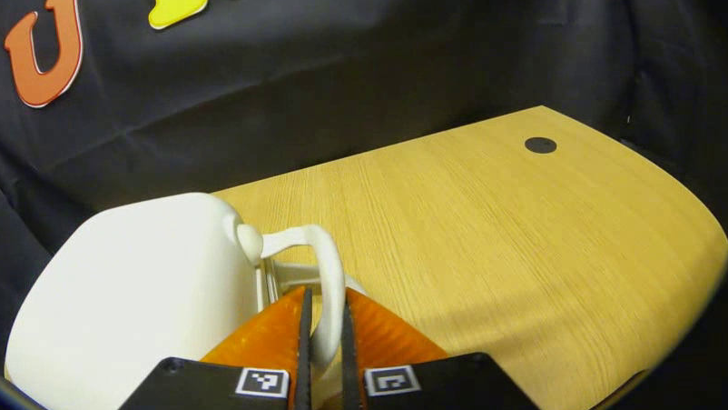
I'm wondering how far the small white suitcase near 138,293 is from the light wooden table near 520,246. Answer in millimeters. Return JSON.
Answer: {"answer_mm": 319}
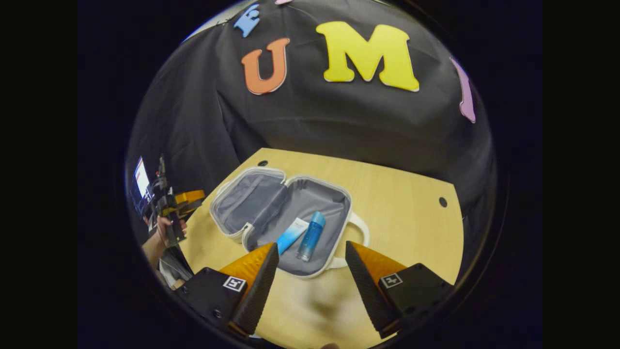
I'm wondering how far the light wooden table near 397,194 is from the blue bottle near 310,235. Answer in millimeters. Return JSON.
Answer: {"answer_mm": 347}
